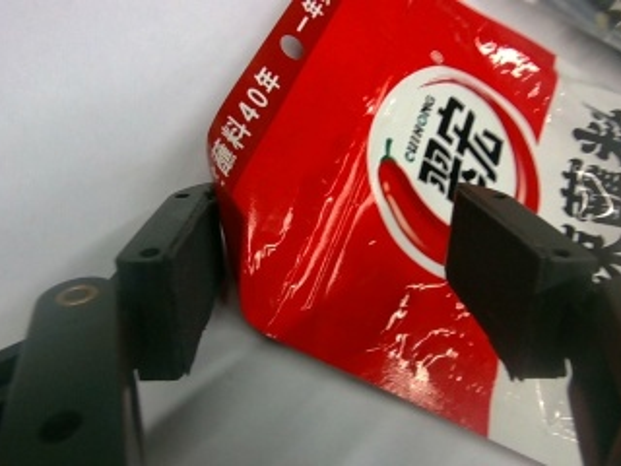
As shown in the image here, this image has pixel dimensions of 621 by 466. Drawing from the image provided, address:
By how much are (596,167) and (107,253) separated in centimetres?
16.5

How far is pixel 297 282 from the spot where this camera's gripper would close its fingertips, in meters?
0.019

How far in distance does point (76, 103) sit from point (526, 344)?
12.2cm

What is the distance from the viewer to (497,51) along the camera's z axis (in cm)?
16.8

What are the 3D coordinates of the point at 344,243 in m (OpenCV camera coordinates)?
(0.009, 0.003, 0.117)

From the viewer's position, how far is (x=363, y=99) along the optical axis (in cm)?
13.9

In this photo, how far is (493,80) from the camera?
6.36 inches

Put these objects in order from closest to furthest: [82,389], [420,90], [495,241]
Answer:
[82,389], [495,241], [420,90]

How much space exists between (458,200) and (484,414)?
58 millimetres

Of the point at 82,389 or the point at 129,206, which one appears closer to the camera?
the point at 82,389

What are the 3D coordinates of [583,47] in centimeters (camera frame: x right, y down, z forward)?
(11.8, -8.0, 18.1)

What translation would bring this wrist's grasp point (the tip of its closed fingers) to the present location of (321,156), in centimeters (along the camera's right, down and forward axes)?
(-0.1, -1.8, 1.8)

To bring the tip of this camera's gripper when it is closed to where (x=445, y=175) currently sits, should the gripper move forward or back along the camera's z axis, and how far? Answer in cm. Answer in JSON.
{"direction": "forward", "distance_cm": 3.0}

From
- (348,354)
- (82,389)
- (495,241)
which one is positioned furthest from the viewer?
(348,354)

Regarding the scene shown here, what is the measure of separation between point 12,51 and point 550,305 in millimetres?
144

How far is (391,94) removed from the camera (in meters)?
0.144

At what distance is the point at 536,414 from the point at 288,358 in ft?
0.234

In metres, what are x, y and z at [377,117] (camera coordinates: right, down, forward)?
(0.022, -0.038, 0.138)

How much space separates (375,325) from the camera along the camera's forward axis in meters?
0.111

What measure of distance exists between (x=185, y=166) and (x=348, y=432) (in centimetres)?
8.1

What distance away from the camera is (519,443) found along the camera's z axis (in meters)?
0.111

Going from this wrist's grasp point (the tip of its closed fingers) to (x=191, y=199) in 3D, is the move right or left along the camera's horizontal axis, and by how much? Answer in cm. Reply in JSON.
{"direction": "left", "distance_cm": 3.1}

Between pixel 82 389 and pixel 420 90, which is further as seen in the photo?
pixel 420 90

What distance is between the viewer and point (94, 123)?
11.3 centimetres

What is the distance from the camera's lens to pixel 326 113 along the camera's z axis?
0.433 ft

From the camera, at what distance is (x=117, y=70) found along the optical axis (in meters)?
0.121

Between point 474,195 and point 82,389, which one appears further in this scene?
point 474,195
